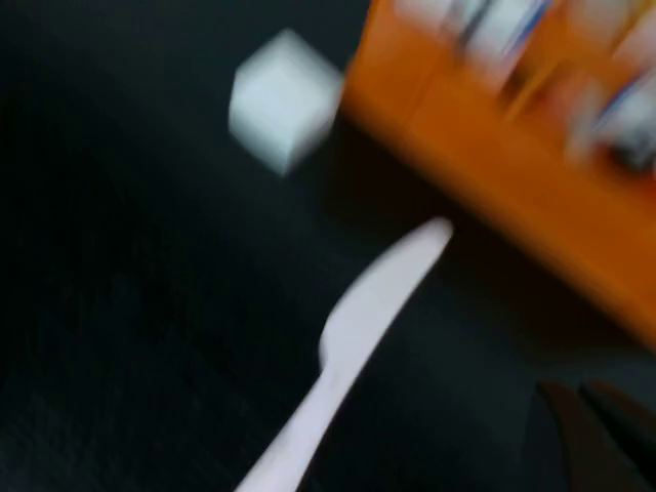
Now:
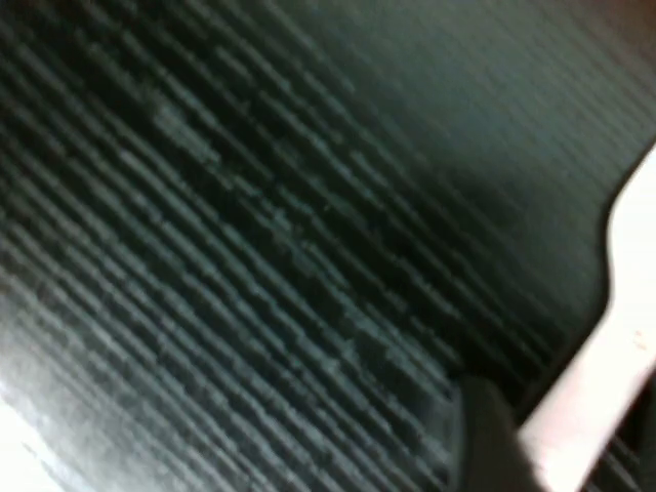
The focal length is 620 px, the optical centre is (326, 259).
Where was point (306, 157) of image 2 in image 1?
[184, 307]
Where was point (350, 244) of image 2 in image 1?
[203, 348]
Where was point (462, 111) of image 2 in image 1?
[257, 286]
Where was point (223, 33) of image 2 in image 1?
[147, 253]
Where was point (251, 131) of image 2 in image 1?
[158, 296]
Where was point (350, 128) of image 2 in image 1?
[205, 294]
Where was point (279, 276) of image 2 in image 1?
[168, 364]
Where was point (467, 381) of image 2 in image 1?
on the gripper
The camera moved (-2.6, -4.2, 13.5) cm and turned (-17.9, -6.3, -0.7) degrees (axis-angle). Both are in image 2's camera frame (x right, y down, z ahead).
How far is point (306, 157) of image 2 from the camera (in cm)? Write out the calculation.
Match in image 1: (184, 307)
Lens distortion: small
Corrected for the turn = (184, 307) rotated by (17.9, 6.3, 0.7) degrees = (253, 110)
Parallax in x = 253 - 306 = -53 px
Pixels from centre = 253 - 326 = -73 px
Depth = (focal length * move right - pixels from centre * move ahead) / parallax = (620 * (-2.6) - (-73) * 13.5) / (-53) = (-1612 - (-985.5)) / (-53) = -626.5 / (-53) = 11.8 cm
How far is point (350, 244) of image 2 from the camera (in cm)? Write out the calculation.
Match in image 1: (203, 348)
Lens distortion: small
Corrected for the turn = (203, 348) rotated by (17.9, 6.3, 0.7) degrees = (273, 152)
Parallax in y = 152 - 244 = -92 px
Pixels from centre = 152 - 259 = -107 px
Depth = (focal length * move down - pixels from centre * move ahead) / parallax = (620 * (-4.2) - (-107) * 13.5) / (-92) = (-2604 - (-1444.5)) / (-92) = -1159.5 / (-92) = 12.6 cm
